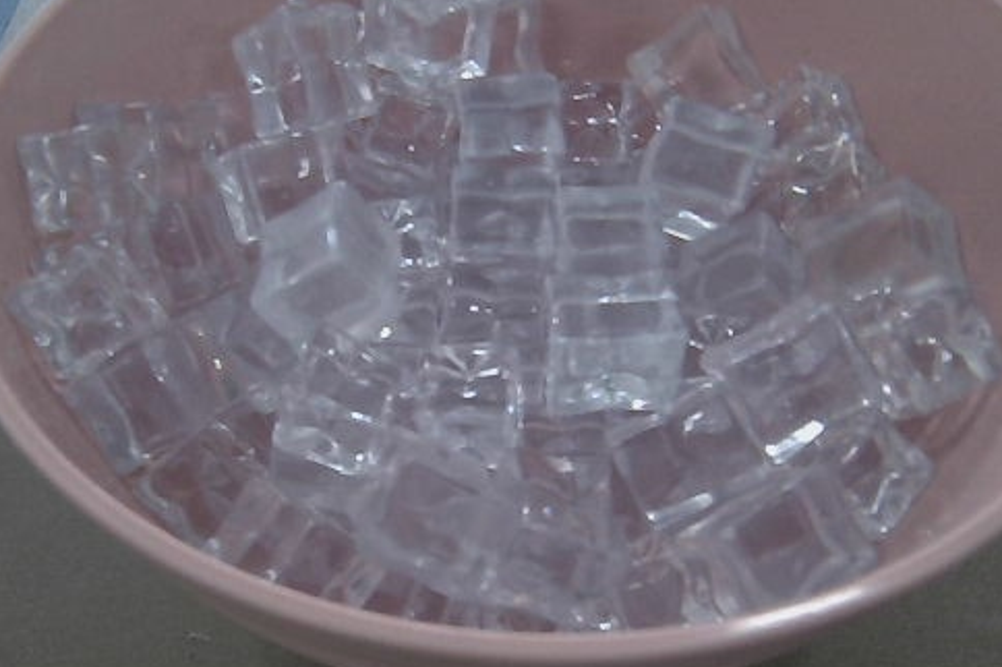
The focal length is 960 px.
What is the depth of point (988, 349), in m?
0.169
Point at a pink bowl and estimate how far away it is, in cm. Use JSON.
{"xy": [963, 83], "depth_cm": 19.3}
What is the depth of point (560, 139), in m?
0.215
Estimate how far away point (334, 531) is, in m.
0.173
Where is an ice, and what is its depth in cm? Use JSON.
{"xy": [328, 266], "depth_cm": 17.2}
